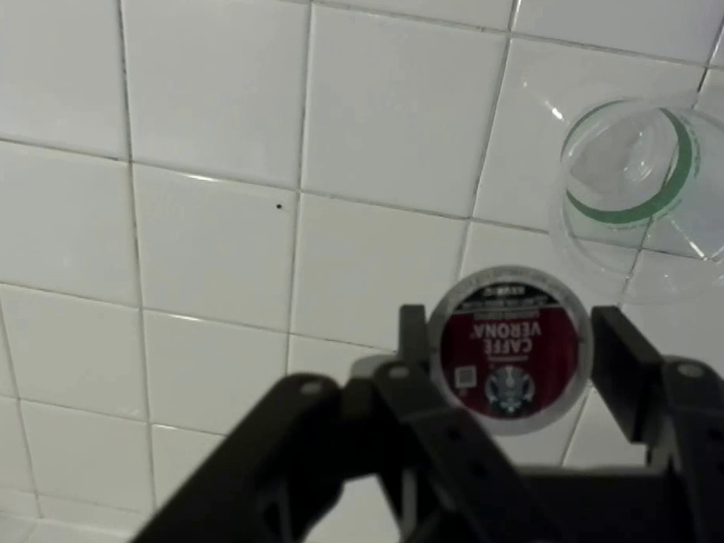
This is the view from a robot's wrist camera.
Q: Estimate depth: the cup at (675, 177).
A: 30.3 cm.
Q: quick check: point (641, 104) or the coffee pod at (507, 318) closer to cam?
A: The coffee pod at (507, 318).
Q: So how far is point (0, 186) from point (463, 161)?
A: 31.8 cm.
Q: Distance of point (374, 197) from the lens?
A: 37.5 cm.
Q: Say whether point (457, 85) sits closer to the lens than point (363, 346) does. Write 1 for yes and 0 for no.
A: 1
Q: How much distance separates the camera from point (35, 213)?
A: 42.2 cm.
